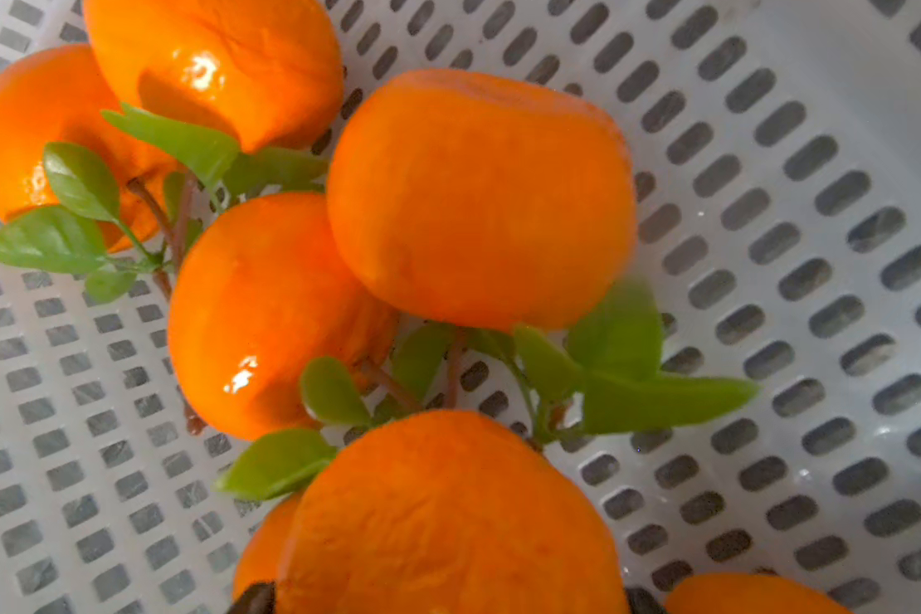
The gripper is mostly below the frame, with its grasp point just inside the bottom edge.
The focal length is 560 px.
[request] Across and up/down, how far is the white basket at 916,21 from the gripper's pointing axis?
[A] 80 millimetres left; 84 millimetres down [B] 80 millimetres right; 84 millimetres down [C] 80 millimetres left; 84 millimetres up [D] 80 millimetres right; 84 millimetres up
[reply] D
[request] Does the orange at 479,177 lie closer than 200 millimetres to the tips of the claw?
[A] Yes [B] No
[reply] A
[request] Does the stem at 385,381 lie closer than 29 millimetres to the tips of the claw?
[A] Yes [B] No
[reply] B
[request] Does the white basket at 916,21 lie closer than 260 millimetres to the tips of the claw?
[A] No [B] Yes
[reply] B
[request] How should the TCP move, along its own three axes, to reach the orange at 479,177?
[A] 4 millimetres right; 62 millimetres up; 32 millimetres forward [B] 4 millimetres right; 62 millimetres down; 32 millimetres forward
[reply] A
